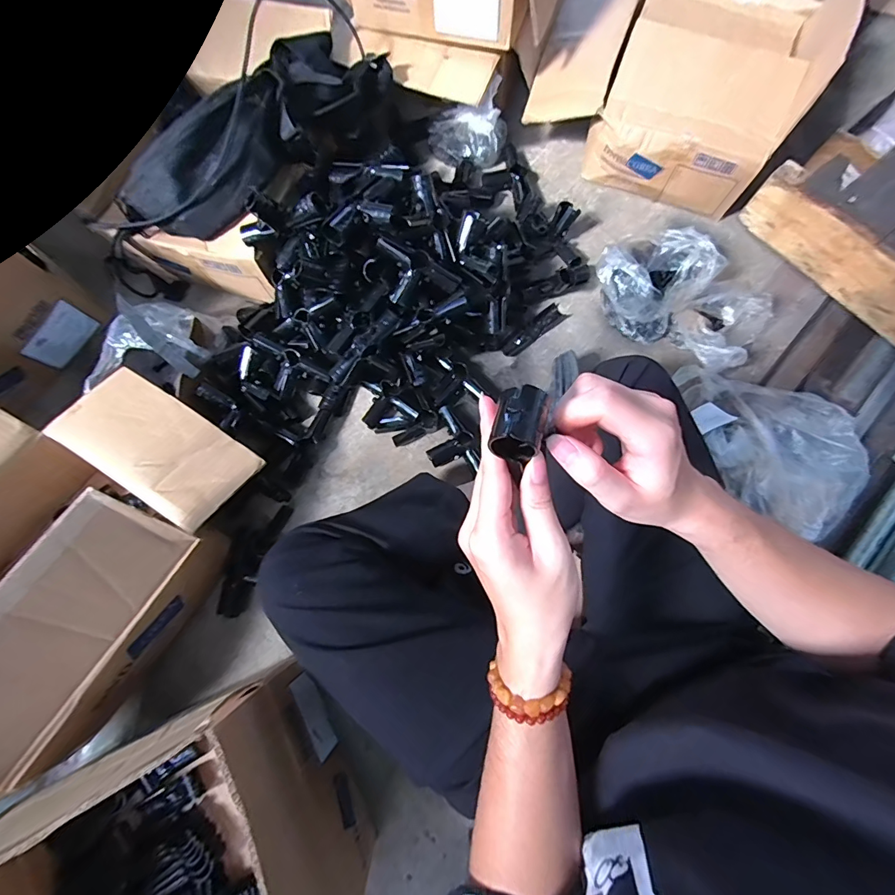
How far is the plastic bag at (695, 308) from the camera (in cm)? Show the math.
Edge pixels: (604, 251), (757, 338)
True size ≈ 29.1 cm
Apparent size = sqrt((757 - 604)^2 + (338 - 251)^2) = 176 px
Focal length ≈ 440 px
Distance from the camera = focal length * true size / apparent size = 440 * 29.1 / 176 = 72.8 cm
